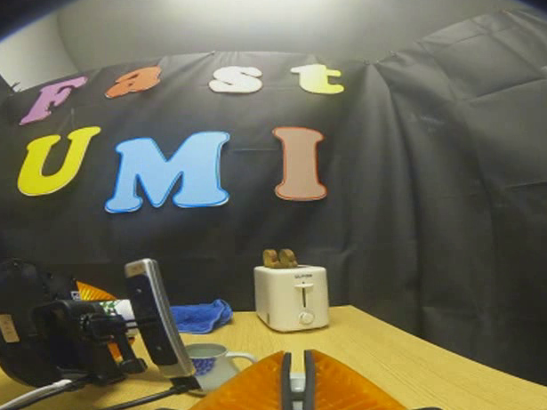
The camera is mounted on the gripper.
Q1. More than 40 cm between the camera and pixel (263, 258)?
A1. Yep.

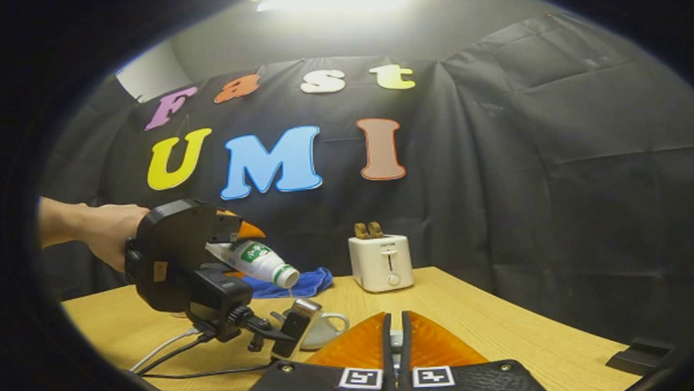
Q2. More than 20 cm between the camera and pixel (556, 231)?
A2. Yep.

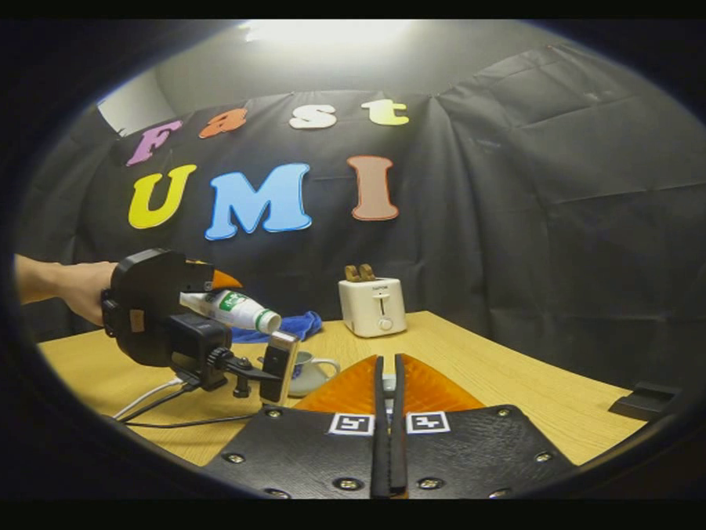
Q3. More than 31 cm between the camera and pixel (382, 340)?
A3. Yep.

